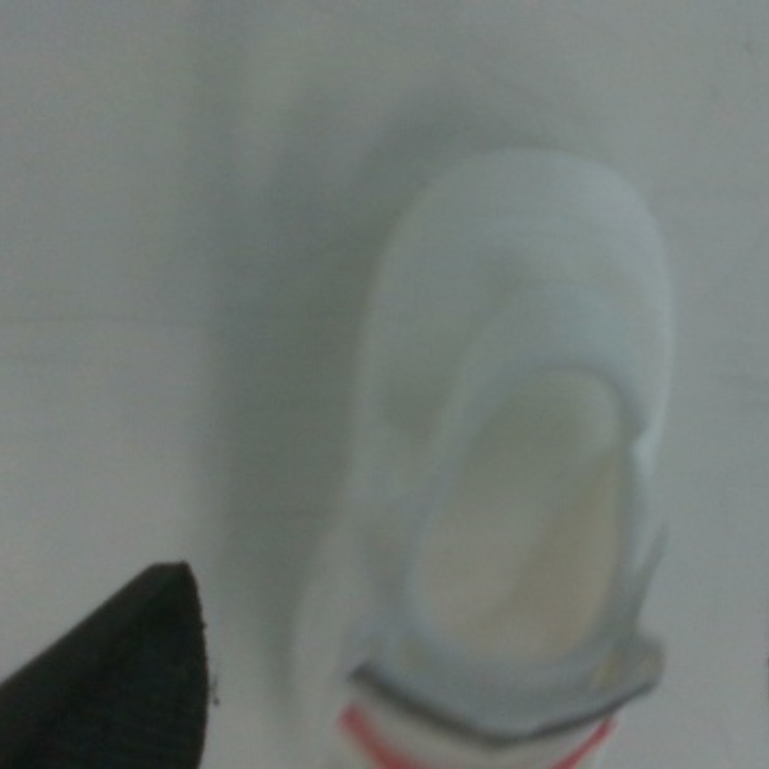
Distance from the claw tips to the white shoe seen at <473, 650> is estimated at 1.2 inches.
